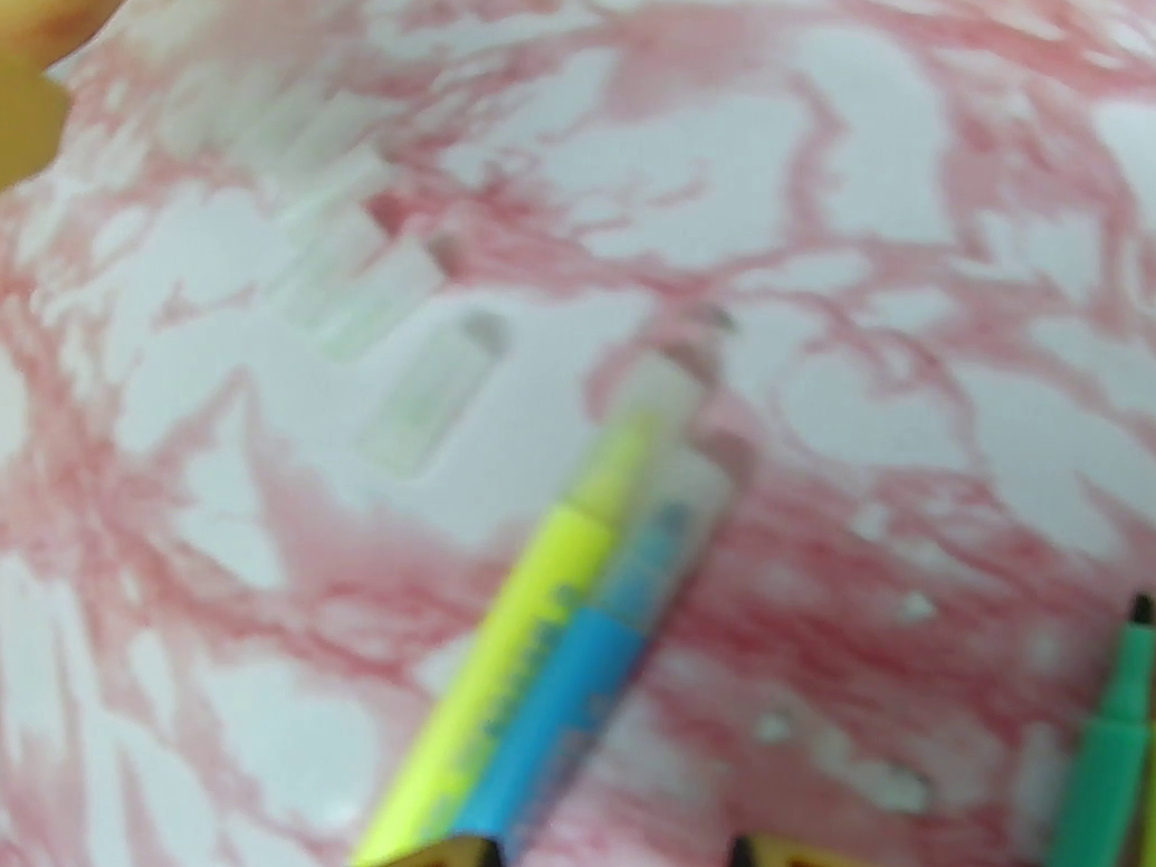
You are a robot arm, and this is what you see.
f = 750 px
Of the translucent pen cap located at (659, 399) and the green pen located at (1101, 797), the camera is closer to the green pen.
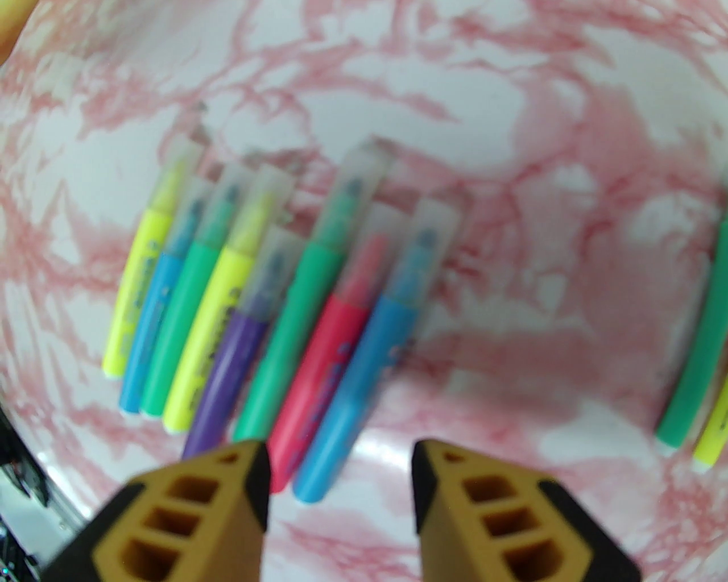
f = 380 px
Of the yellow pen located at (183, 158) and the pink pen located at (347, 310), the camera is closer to the pink pen.
